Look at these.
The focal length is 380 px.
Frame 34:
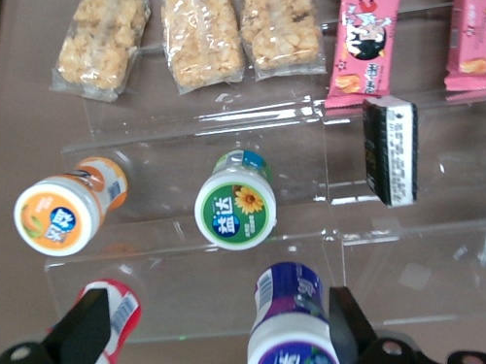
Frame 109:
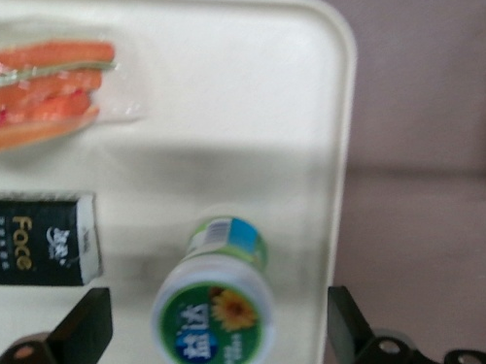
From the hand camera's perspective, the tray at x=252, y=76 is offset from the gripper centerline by 95 mm up.
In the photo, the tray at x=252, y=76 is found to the right of the gripper.
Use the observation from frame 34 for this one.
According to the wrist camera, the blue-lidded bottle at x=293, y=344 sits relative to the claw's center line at 49 mm down.
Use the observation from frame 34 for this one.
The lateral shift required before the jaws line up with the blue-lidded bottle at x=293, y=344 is 35 mm to the right.
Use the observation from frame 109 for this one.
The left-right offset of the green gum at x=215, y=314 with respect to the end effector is 4 mm to the left.
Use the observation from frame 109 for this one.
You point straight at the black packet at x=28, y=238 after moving 115 mm to the left and 2 mm up.
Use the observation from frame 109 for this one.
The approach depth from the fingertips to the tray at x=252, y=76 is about 81 mm.
